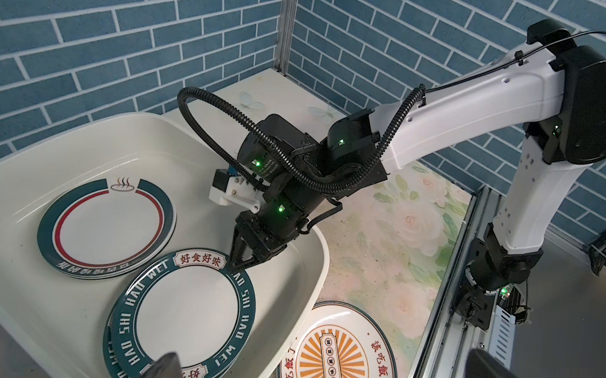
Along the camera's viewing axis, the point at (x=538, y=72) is 25 centimetres out.
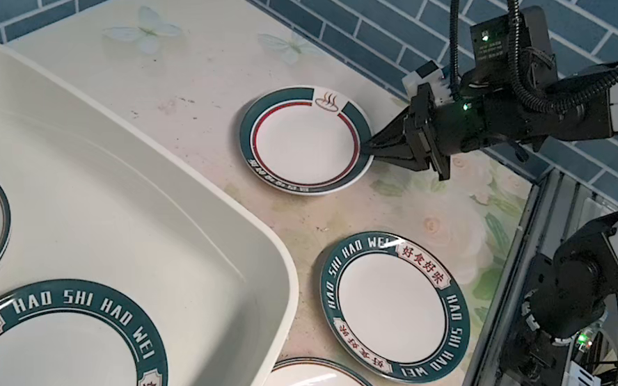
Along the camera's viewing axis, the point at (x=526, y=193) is 74 centimetres out.
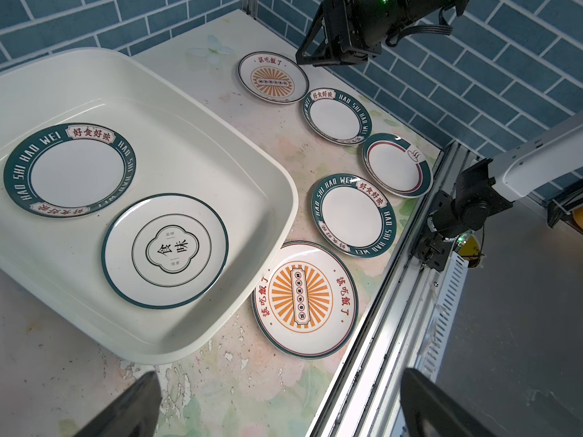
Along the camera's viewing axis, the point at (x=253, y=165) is 45 centimetres out.
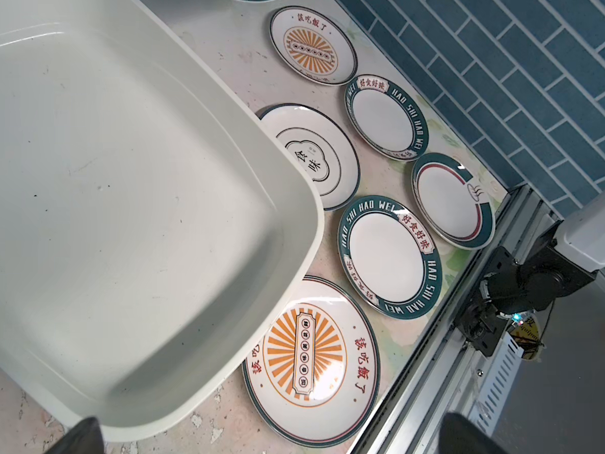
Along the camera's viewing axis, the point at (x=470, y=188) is 66 centimetres out.
